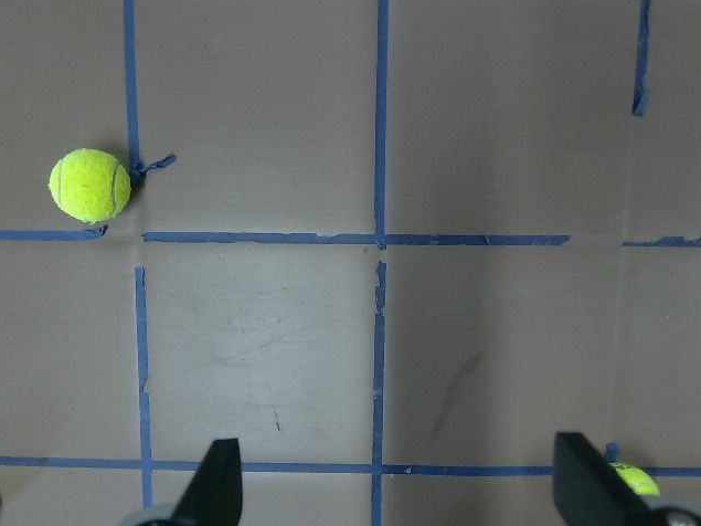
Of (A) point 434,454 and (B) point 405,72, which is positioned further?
(A) point 434,454

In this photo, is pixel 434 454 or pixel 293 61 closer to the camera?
pixel 293 61

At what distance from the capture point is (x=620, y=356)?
20.31 inches

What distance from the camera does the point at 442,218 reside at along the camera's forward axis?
0.50 m

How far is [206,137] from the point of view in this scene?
1.639 ft

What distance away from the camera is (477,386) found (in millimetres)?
524

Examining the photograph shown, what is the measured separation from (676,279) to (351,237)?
32.6 centimetres

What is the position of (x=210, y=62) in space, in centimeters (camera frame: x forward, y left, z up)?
(49.0, 13.4, 19.2)

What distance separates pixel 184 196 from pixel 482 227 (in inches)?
11.67

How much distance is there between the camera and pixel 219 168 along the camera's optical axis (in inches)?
19.81

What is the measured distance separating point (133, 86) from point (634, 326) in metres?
0.55

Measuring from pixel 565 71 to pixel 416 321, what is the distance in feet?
0.92

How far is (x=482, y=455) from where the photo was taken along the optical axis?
1.747 ft

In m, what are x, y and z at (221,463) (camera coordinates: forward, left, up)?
(0.130, 0.033, -0.051)

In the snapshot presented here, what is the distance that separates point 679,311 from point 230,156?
0.47m

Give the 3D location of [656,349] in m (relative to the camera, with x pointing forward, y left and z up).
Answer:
(0.514, -0.310, -0.088)

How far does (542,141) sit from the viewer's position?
492mm

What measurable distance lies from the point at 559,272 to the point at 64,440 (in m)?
0.54

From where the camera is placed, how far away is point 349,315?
0.52 metres

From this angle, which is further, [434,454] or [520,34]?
[434,454]

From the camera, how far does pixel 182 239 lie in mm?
513
